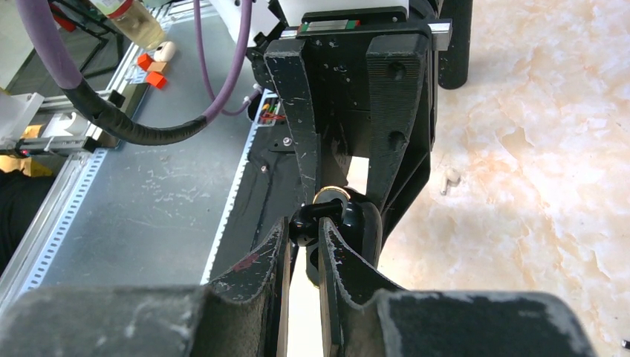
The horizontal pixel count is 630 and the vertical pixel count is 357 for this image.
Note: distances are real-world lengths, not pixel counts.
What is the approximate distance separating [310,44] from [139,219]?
50.6 centimetres

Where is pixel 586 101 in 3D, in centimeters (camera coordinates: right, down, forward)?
(30.8, -9.0, 36.0)

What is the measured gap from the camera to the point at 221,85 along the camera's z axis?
611 mm

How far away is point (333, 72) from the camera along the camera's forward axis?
157 millimetres

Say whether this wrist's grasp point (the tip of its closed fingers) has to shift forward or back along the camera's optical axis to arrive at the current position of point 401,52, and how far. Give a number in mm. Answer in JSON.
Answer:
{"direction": "back", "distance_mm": 27}

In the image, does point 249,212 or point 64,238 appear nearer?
point 249,212

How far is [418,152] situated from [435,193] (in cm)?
22.0

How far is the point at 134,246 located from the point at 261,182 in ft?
0.79

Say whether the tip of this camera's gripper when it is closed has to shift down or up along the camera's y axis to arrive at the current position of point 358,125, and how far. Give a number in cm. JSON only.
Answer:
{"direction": "up", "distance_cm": 5.2}

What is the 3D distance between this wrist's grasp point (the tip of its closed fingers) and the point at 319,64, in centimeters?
7.7

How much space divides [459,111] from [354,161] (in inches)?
5.91

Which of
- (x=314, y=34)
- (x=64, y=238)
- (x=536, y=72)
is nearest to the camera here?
(x=314, y=34)

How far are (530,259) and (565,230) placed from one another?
0.152 ft

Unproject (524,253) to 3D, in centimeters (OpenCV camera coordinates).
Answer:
(21.1, 7.4, 32.1)

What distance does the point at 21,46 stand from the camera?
3.45 m

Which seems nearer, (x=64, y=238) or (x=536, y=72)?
(x=536, y=72)

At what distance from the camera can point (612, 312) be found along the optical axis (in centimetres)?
27.9

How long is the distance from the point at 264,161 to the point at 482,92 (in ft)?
1.03

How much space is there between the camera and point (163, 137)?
0.14 m

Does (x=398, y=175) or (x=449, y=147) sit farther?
(x=449, y=147)

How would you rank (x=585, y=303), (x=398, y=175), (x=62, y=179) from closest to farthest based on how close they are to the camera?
(x=398, y=175) → (x=585, y=303) → (x=62, y=179)

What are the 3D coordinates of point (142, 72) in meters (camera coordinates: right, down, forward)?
(-0.398, -0.249, 0.734)

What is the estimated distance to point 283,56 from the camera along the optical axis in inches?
5.72

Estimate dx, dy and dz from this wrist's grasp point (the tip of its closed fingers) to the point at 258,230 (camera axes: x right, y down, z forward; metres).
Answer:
(-0.075, 0.047, 0.294)

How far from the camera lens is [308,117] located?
0.16 metres

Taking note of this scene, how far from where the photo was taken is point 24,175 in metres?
0.77

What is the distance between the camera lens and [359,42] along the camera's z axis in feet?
0.45
